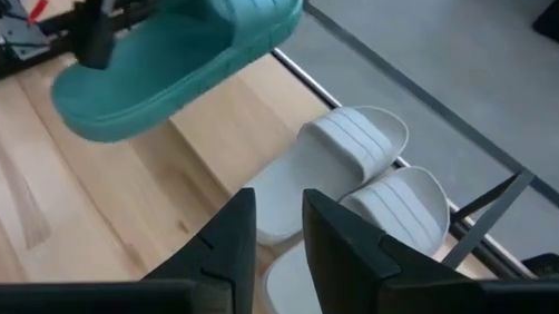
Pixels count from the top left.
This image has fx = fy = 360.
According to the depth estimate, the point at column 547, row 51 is 87.6 inches from the camera.
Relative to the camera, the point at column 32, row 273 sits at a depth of 15.8 inches.
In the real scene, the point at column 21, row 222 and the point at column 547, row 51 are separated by 106.7 inches, point to point.
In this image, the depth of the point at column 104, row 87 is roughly 10.6 inches.
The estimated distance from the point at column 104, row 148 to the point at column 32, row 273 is 7.0 inches.
